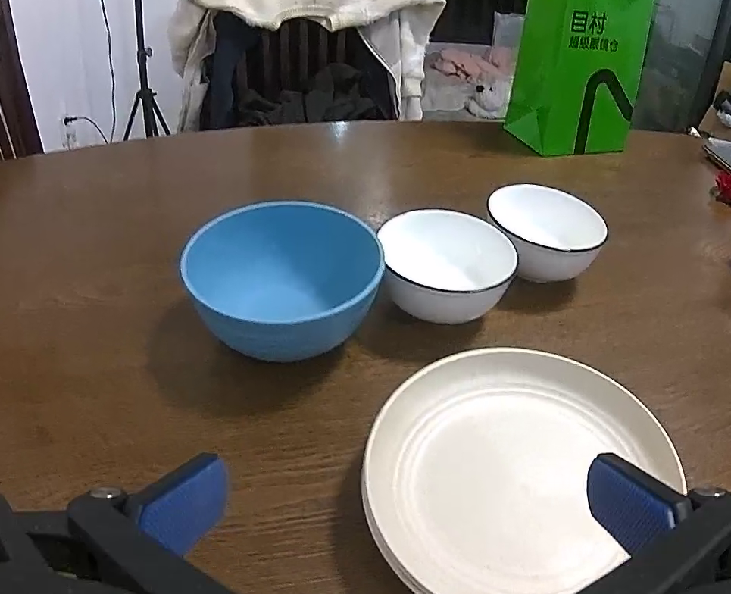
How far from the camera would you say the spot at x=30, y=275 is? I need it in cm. approx. 49.4 centimeters
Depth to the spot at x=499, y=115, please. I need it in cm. approx. 280.2 centimeters
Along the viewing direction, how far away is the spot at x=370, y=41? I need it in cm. approx. 138.0 centimeters
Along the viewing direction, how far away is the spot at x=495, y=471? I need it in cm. approx. 34.0 centimeters
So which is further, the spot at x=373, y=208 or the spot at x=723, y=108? the spot at x=723, y=108
